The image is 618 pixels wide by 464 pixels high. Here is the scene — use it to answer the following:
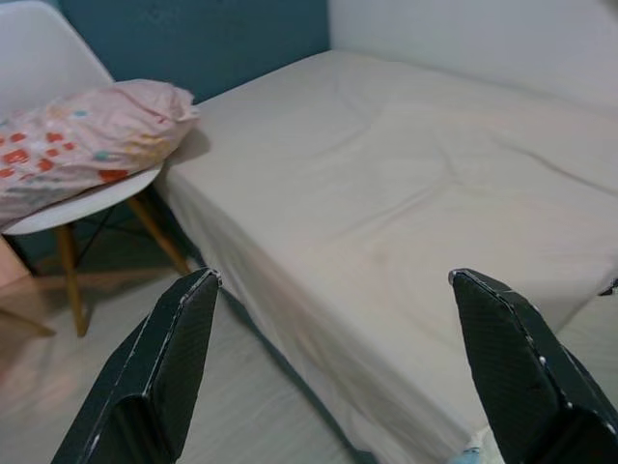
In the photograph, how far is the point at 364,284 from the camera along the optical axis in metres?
0.607

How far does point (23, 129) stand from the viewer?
0.883 meters

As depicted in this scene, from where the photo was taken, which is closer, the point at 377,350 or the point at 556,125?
the point at 377,350

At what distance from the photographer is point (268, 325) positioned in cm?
79.3

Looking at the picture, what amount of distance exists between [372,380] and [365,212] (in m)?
0.319

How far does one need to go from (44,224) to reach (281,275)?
1.999 ft

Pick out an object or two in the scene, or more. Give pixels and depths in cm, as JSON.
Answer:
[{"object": "chair", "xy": [58, 209], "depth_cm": 91.0}, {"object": "pink patterned pillow", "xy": [87, 145], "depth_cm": 88.6}]

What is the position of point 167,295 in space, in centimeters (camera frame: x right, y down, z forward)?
(-3.3, 1.4, 9.0)

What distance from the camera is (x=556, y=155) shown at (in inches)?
31.88

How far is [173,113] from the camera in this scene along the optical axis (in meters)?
0.905

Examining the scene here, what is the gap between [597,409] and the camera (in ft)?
0.211

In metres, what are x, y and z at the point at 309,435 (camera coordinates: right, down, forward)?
(-0.008, 0.444, 0.858)

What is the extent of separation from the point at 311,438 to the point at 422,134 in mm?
728

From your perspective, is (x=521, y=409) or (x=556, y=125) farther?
(x=556, y=125)

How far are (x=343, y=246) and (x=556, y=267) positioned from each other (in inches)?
12.76

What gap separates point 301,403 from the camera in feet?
3.007

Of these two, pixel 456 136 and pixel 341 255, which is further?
pixel 456 136

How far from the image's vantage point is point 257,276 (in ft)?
2.450
